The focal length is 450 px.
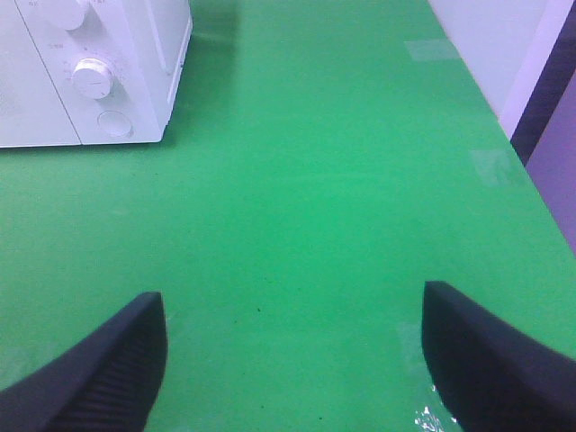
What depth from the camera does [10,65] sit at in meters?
0.447

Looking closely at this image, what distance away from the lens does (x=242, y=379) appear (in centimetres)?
35.7

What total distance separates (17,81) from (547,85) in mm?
1056

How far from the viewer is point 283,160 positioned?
522 millimetres

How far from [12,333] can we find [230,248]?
0.649 ft

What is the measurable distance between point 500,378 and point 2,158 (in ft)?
1.939

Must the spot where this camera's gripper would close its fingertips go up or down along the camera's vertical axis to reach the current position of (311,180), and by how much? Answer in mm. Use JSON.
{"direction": "up", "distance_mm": 53}

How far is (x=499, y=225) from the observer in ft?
1.485

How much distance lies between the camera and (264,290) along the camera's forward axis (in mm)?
408

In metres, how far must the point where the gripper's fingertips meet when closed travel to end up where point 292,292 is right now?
0.291

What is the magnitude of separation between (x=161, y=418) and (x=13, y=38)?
36.5 cm

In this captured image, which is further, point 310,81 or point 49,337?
point 310,81

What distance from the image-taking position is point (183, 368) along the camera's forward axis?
36.3 cm

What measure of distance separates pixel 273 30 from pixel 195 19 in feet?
0.441

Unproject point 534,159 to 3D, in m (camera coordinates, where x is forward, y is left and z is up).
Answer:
(1.190, -0.642, 0.105)

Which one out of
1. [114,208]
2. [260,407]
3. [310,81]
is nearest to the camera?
[260,407]

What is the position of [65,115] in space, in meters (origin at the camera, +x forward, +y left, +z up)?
(0.492, 0.242, 0.091)

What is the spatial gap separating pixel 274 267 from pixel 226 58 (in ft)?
1.234

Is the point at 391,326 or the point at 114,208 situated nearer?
the point at 391,326

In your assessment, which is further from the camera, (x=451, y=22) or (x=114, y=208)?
(x=451, y=22)

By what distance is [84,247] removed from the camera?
0.445m

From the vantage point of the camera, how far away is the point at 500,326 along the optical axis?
9.2 centimetres

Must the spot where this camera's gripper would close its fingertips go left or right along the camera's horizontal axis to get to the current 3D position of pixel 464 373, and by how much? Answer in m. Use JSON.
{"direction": "right", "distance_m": 0.036}

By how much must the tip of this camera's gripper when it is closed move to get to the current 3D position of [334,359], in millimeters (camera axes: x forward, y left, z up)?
(245, -37, -98)

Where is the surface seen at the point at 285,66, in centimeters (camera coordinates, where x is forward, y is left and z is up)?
(65.4, 0.5, 19.4)

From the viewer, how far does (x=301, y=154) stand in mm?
528

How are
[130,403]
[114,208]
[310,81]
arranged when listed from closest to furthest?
[130,403] < [114,208] < [310,81]
